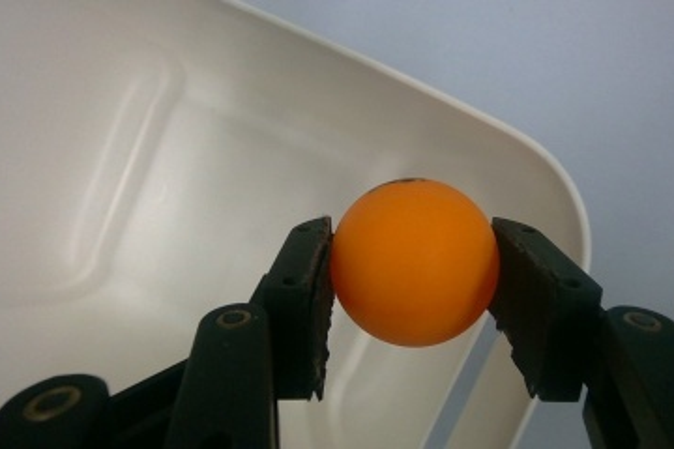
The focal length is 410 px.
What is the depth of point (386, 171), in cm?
25.5
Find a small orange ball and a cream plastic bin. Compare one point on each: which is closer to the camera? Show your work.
Small orange ball: at (416, 259), depth: about 7.7 cm
Cream plastic bin: at (188, 128), depth: about 26.4 cm
Compare the depths: 7.7 < 26.4
Closer to the camera: small orange ball
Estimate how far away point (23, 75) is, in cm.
20.3
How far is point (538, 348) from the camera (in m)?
0.074
